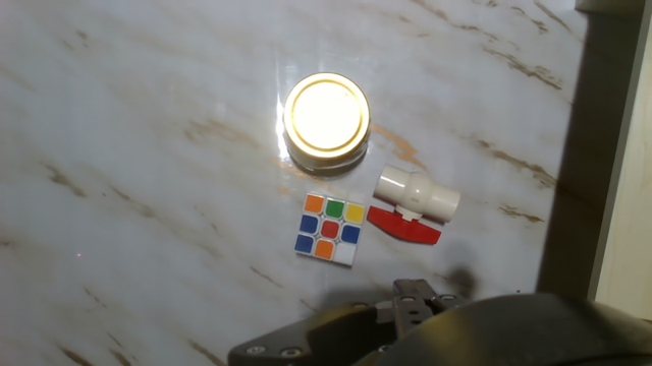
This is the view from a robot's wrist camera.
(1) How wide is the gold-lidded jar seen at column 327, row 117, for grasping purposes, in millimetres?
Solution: About 69 millimetres.
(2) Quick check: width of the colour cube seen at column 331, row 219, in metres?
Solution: It's about 0.052 metres across.
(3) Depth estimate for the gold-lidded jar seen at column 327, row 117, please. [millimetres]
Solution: About 375 millimetres.
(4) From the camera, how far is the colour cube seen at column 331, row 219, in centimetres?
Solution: I'd estimate 40.5 centimetres.
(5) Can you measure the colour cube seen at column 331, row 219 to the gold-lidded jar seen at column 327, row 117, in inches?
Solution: It comes to 3.6 inches.
